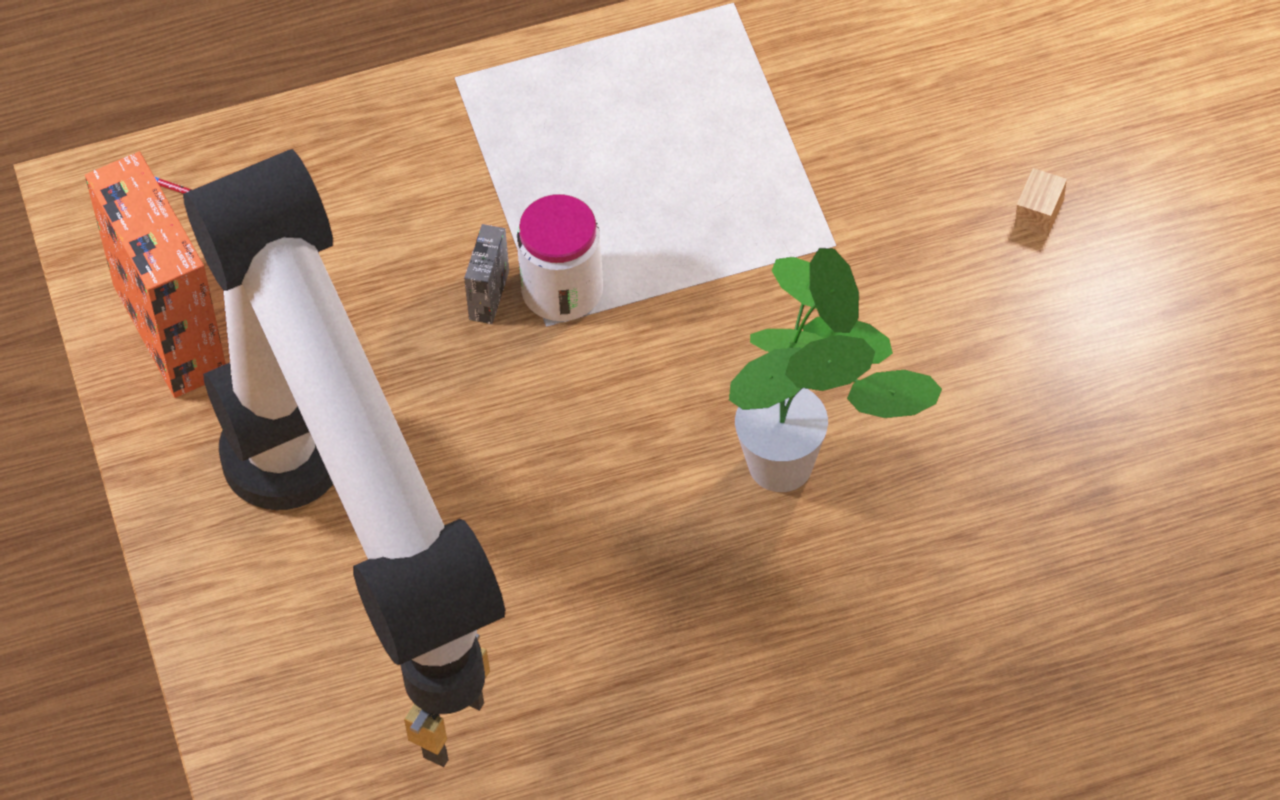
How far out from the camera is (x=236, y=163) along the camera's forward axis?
160.44 inches

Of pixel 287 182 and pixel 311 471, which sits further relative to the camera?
pixel 311 471

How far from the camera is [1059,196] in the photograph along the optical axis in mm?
3979

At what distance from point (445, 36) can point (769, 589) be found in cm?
164.1

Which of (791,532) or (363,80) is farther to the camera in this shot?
(363,80)

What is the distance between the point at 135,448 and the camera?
3.88 m

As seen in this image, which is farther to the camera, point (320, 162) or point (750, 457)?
point (320, 162)

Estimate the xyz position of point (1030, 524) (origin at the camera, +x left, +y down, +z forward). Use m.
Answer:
(-0.403, 0.128, 3.807)

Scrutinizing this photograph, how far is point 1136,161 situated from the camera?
4.05m

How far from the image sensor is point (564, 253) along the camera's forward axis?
3.85 m

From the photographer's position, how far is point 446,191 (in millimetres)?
4048

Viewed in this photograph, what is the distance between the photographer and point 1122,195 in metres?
4.02

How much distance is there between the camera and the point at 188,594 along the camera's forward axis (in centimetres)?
378.6

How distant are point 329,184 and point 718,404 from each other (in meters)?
0.52

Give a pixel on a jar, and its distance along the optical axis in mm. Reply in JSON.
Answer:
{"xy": [560, 257], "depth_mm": 3850}

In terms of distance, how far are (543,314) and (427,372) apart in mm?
139

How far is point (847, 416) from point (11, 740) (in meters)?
1.31

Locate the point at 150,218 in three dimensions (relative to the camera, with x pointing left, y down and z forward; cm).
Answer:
(50.2, -18.6, 378.4)
